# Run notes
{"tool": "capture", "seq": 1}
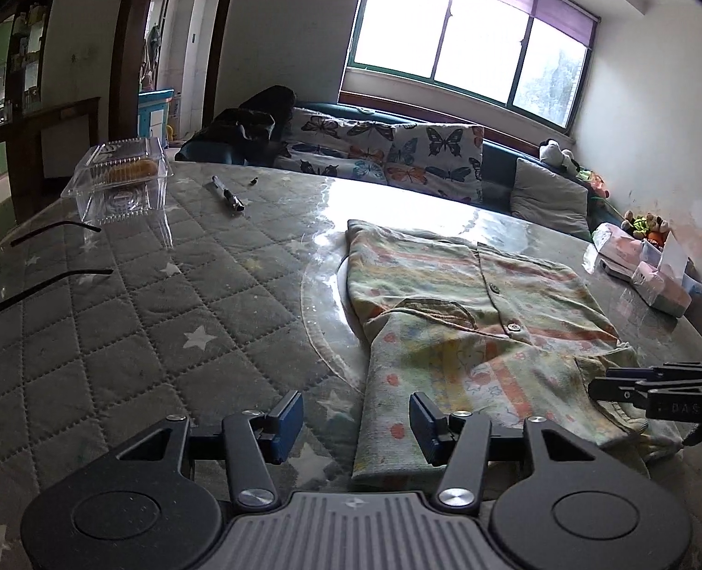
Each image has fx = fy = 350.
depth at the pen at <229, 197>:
16.9 inches.
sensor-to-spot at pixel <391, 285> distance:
13.0 inches.
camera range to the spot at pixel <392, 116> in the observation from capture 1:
75.4 inches.
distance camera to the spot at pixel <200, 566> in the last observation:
1.5 inches.
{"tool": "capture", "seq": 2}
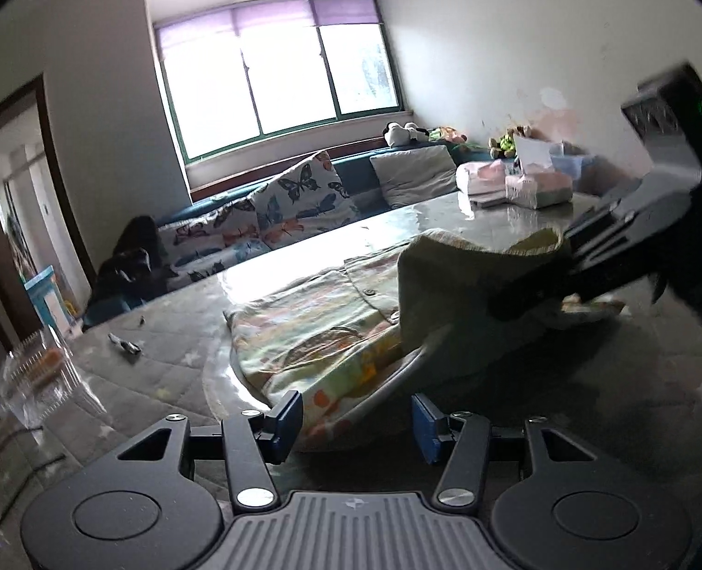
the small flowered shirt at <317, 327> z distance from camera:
13.9 inches.
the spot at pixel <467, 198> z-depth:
28.4 inches.
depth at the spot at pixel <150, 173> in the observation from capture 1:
14.0 inches.
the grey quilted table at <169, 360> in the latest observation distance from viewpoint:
14.1 inches.
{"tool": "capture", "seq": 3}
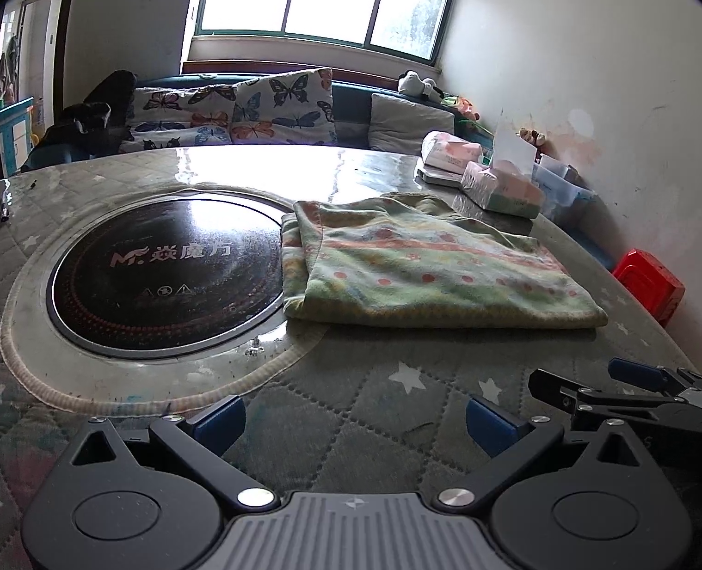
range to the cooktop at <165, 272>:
10.0 inches.
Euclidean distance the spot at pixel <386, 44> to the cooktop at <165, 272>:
120.2 inches.
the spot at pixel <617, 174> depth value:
53.4 inches.
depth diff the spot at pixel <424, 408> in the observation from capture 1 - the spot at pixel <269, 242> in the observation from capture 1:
-9.6 inches.
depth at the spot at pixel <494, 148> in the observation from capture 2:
81.6 inches.
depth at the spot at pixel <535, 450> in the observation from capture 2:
2.7 inches.
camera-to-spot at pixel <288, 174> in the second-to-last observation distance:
76.9 inches.
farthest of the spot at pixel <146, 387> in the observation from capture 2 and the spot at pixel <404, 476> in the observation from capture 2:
The spot at pixel <146, 387> in the observation from capture 2.
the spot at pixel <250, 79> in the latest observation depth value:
64.8 inches.
